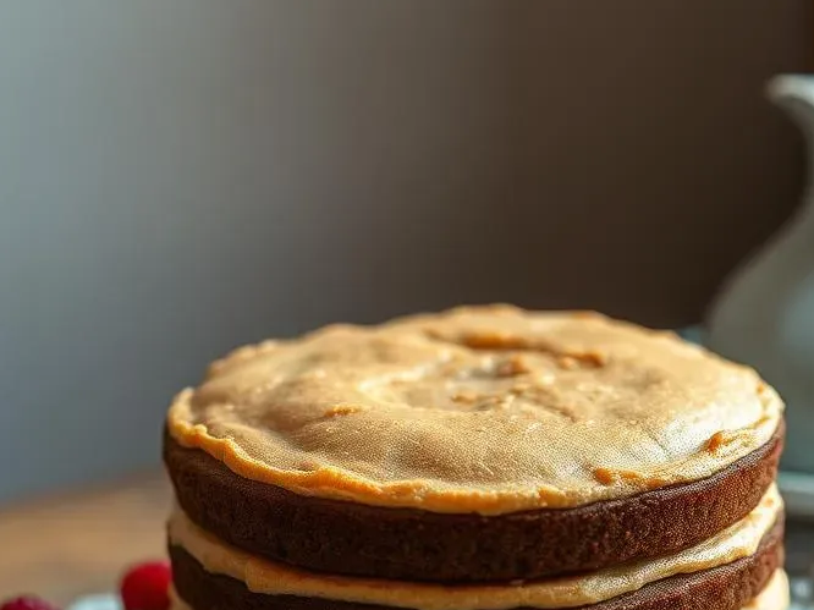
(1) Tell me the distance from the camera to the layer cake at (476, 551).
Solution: Roughly 67.6 cm.
